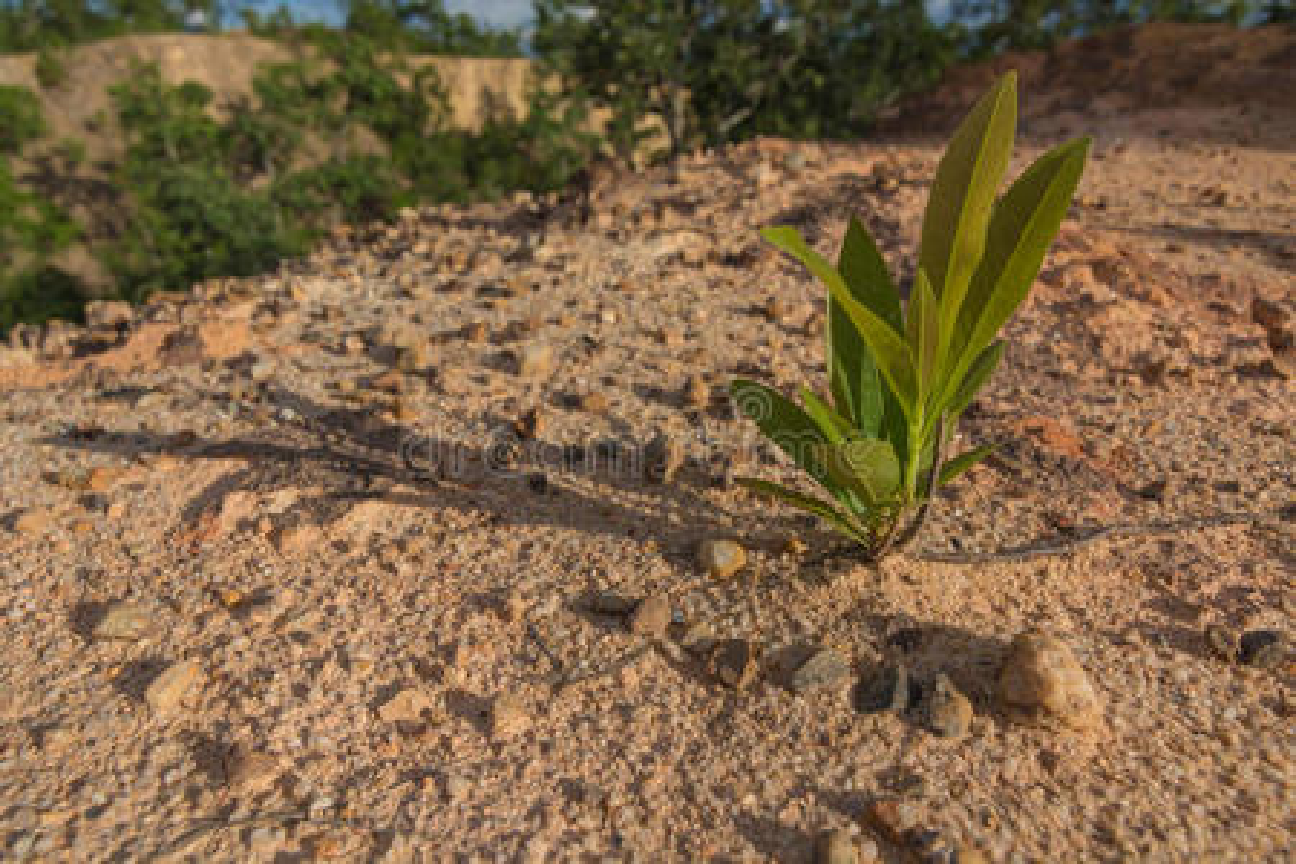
Between the green seedling near (917, 332) and pixel (243, 692), which is nearer the lens? Answer in a sentence. Of pixel (243, 692) and the green seedling near (917, 332), nearest the camera position is the green seedling near (917, 332).
What distance separates the green leaf near (966, 194) from the camera? Report lengths in inches. Answer in a sentence. From the look of it, the green leaf near (966, 194) is 10.4 inches from the camera.
Please give distance of the green seedling near (917, 332) from the green leaf near (966, 194). Report lengths in inches. Answer in a sentence. The distance separating the green seedling near (917, 332) and the green leaf near (966, 194) is roughly 1.8 inches.
Depth estimate for pixel (565, 577), please. Report lengths in inches. Answer in a sentence. The distance between the camera and pixel (565, 577) comes out to 15.5 inches.
Give me the range from the camera to pixel (1064, 617). Report lengths in inches. Answer in a sentence. Seen from the camera, pixel (1064, 617) lies at a depth of 13.9 inches.
Can you tell how far pixel (1228, 663) is from the camera? Report lengths in inches. Answer in a sentence. Looking through the camera, pixel (1228, 663) is about 13.0 inches away.
Judging from the image, how far is pixel (1228, 663) from pixel (565, 577)? Report lengths in inches. Answer in a sentence. In the real scene, pixel (1228, 663) and pixel (565, 577) are separated by 10.8 inches, point to point.
